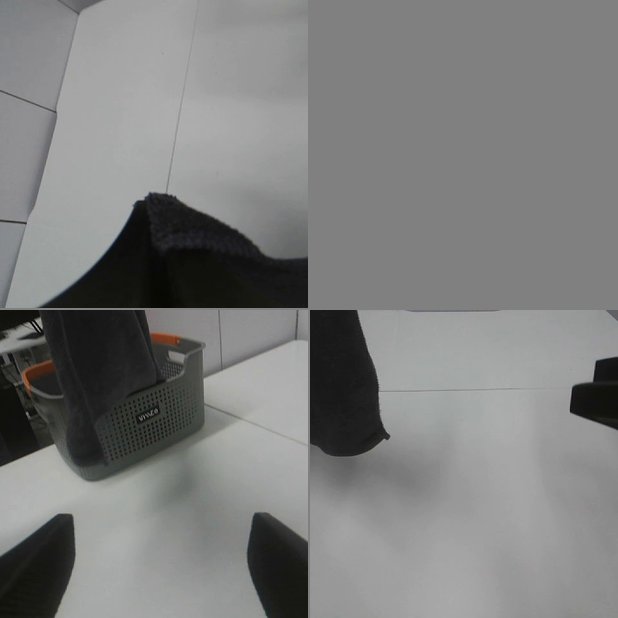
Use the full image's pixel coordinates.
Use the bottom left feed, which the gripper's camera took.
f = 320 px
[INFO] range to pixel (120,410): 20.1 inches.
[INFO] pixel (195,515) camera range: 18.6 inches.
[INFO] Euclidean distance the grey basket located at (154,418) to pixel (239,450): 6.4 inches.
[INFO] nearer of pixel (206,454) and pixel (185,555): Pixel (185,555).
[INFO] distance from camera to the grey basket located at (154,418): 21.8 inches.
